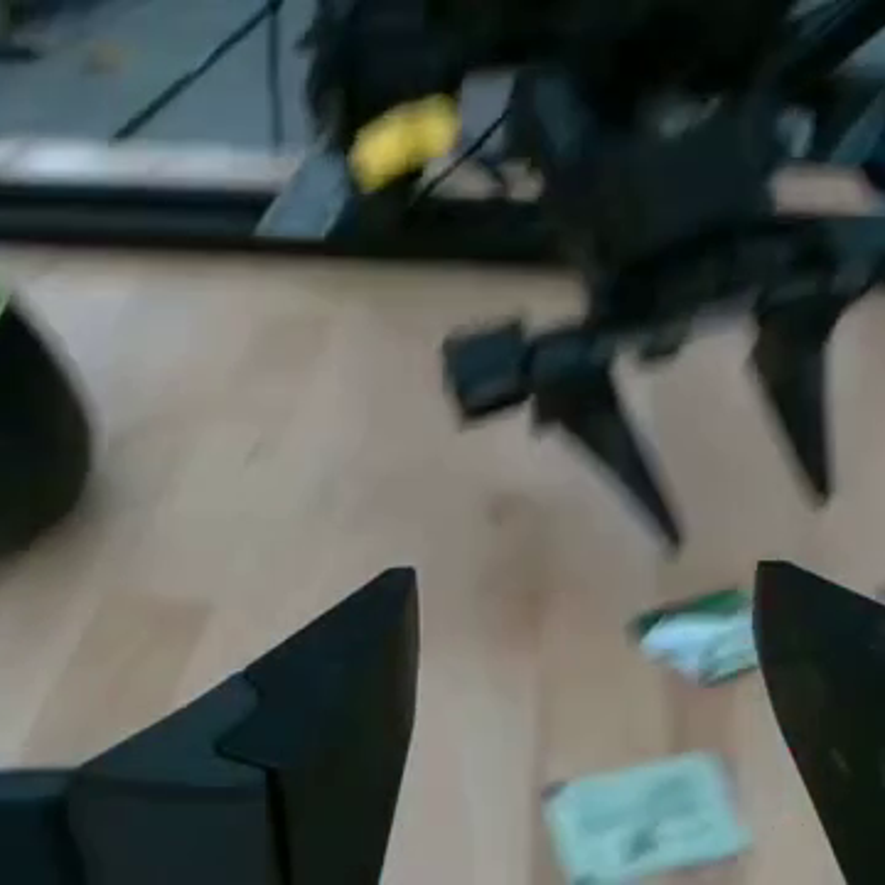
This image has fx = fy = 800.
In the end effector's own frame, reaching the paper near x=640, y=822 takes a move of 3 cm to the right, 15 cm down and 11 cm forward.
